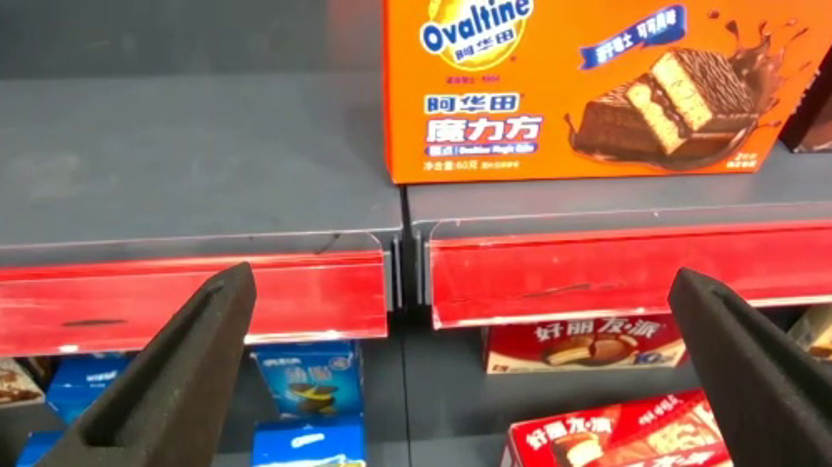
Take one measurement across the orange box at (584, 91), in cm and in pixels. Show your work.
Real size ≈ 17.3 cm
Endpoints: (385, 91), (804, 91)
Apparent size = 804 − 385 = 419 px
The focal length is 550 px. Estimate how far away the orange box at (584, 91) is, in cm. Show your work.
Depth = focal length × real size / apparent size = 550 × 17.3 / 419 = 22.7 cm
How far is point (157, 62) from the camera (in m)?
0.32
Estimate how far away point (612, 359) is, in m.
0.65
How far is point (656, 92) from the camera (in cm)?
22.1
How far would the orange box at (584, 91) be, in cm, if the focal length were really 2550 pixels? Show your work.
Depth = focal length × real size / apparent size = 2550 × 17.3 / 419 = 105.3 cm
